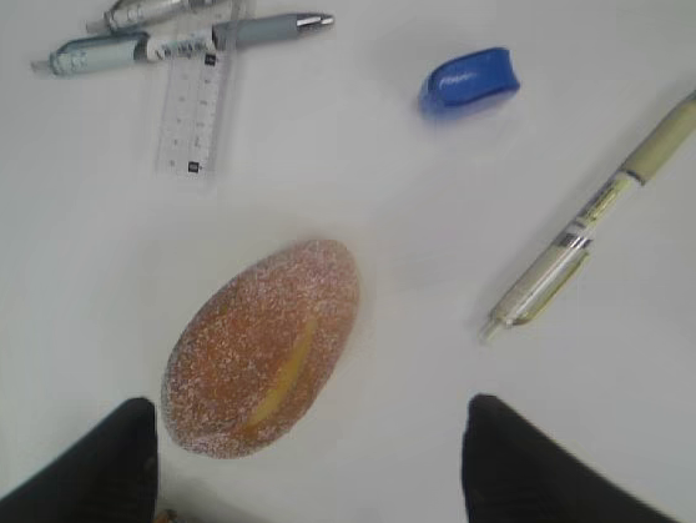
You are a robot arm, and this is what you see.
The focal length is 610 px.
With the bread held still, would the gripper need to move right to line up with it? Write 1 for yes and 0 for no. 0
Does pushing the gripper 8 cm ahead make its fingertips overshoot the bread? Write 1 for yes and 0 for no. 0
